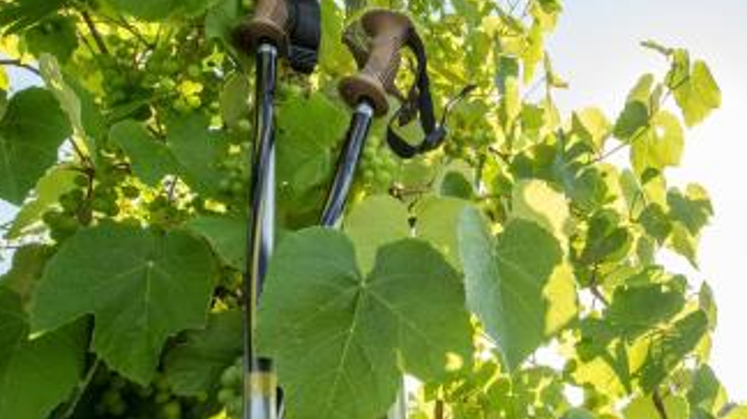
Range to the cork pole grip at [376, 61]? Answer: About 1096 mm
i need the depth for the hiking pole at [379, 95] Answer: About 1056 mm
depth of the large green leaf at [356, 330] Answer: About 880 mm
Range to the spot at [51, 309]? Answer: About 915 mm
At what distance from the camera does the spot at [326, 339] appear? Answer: About 863 mm
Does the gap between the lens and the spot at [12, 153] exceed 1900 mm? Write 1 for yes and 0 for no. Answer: 0
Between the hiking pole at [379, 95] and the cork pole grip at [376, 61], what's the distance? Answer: About 58 mm
